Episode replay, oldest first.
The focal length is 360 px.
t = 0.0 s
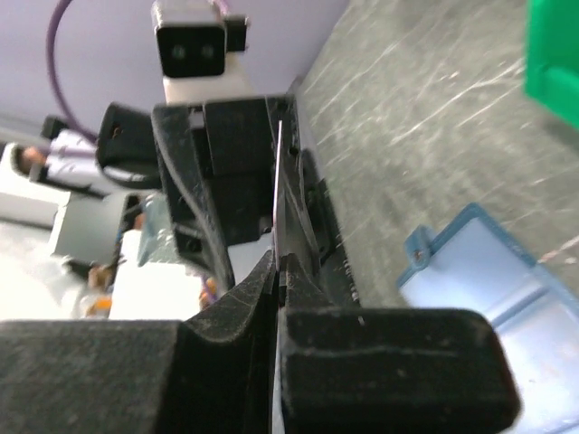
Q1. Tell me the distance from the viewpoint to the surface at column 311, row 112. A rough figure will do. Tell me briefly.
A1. Approximately 60 centimeters.

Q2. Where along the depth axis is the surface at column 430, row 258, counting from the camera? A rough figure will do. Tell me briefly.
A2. Estimated at 27 centimeters.

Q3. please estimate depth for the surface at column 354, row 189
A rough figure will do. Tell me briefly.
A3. Roughly 44 centimeters from the viewpoint.

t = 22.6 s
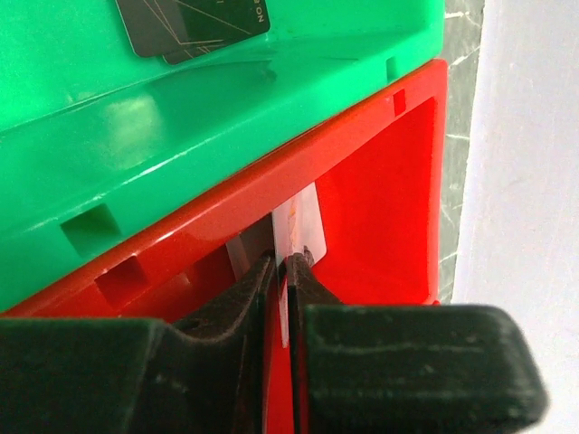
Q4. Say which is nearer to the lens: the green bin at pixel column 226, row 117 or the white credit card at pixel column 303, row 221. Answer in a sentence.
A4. That would be the green bin.

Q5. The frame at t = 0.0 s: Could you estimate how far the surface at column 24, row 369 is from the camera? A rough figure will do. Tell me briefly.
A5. About 3 centimeters.

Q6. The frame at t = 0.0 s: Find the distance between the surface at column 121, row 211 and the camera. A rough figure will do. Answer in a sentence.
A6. That's 110 centimeters.

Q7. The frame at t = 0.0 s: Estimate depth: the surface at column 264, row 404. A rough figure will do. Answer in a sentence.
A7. I'd say 7 centimeters.

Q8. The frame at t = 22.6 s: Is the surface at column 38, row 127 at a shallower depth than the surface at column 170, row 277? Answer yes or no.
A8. no

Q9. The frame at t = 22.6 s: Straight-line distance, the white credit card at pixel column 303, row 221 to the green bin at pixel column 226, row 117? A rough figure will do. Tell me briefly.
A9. 12 centimeters or so.

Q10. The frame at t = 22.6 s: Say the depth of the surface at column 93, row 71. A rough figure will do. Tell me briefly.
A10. About 11 centimeters.

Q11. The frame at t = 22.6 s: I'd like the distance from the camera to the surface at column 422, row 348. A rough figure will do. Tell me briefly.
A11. About 3 centimeters.

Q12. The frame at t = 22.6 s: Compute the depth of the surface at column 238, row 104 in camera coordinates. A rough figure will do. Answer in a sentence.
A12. The depth is 8 centimeters.

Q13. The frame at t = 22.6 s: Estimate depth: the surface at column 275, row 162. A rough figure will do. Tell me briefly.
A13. About 8 centimeters.

